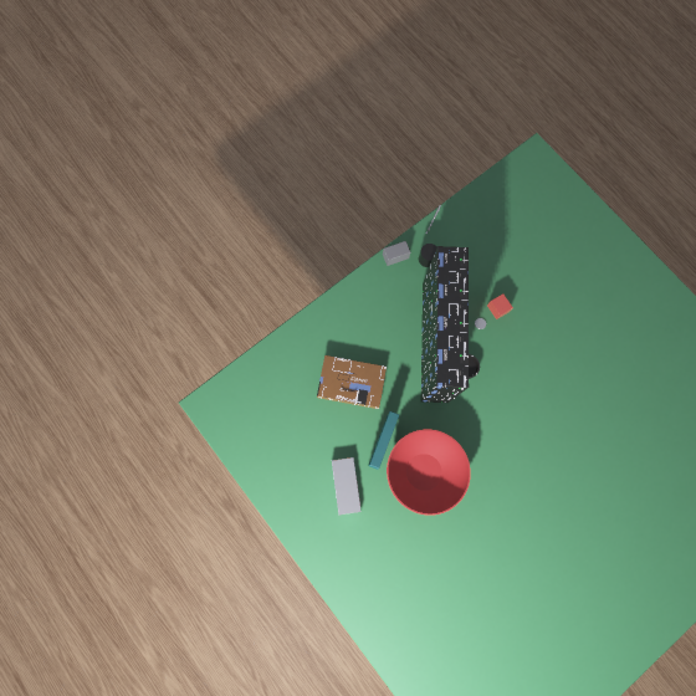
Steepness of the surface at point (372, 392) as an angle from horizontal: 0°
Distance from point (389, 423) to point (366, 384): 0.090 meters
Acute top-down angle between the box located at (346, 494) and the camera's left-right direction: 82°
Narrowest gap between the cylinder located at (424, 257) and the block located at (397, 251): 0.017 meters
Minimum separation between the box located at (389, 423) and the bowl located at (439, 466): 0.008 meters
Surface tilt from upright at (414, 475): 89°
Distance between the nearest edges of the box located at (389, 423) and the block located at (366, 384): 0.018 meters
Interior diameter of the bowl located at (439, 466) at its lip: 0.130 meters
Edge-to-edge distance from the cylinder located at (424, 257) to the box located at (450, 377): 0.031 meters
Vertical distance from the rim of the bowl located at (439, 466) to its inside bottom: 0.051 meters
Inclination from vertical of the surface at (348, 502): 90°
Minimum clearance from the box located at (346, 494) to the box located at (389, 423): 0.022 meters
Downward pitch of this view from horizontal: 77°
